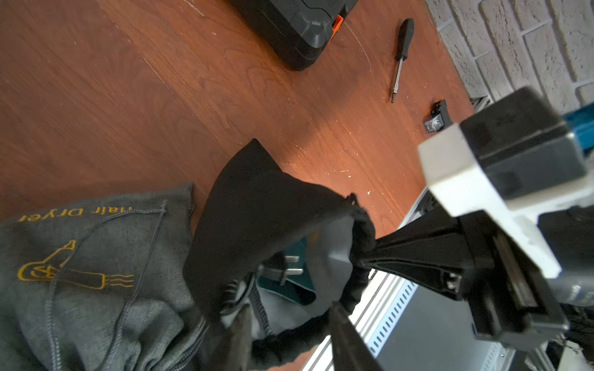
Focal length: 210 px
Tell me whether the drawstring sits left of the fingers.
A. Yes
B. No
A

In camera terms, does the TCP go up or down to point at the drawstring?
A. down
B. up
A

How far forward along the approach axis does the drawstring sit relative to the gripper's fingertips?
23 mm

